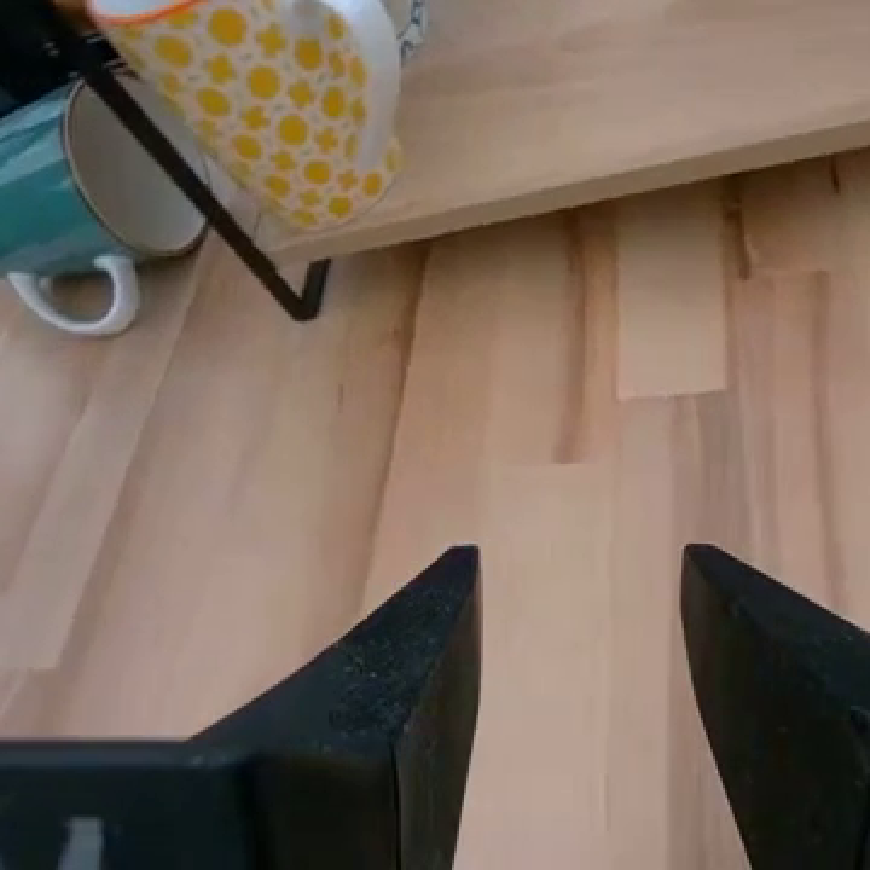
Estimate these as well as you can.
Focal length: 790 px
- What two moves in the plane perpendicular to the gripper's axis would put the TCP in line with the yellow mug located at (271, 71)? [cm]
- The gripper should go 9.5 cm left and 8.0 cm up.
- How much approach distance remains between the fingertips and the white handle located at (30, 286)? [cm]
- Roughly 34.1 cm.
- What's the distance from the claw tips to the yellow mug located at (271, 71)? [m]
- The gap is 0.235 m.
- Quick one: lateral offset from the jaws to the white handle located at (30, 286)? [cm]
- Best guess: 28.3 cm left.
